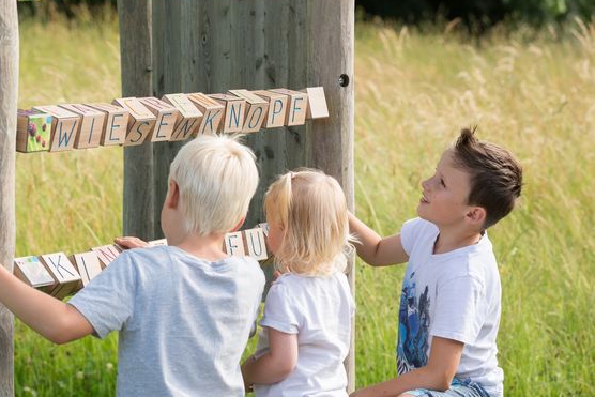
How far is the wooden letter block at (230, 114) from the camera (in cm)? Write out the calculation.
Opposite edges: (227, 93), (227, 133)
Actual size ≈ 11.9 cm
Size in the image = 133 - 93 = 40 px
Focal length ≈ 2130 px
Depth = focal length × actual size / size in the image = 2130 × 11.9 / 40 = 633.7 cm
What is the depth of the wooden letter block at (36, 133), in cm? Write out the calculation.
Opposite edges: (33, 108), (33, 152)
Actual size ≈ 11.2 cm
Size in the image = 152 - 108 = 44 px
Depth = focal length × actual size / size in the image = 2130 × 11.2 / 44 = 542.2 cm
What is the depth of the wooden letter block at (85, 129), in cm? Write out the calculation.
Opposite edges: (82, 104), (82, 148)
Actual size ≈ 11.5 cm
Size in the image = 148 - 104 = 44 px
Depth = focal length × actual size / size in the image = 2130 × 11.5 / 44 = 556.7 cm
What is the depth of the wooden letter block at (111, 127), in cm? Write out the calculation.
Opposite edges: (107, 103), (107, 145)
Actual size ≈ 11.2 cm
Size in the image = 145 - 103 = 42 px
Depth = focal length × actual size / size in the image = 2130 × 11.2 / 42 = 568.0 cm
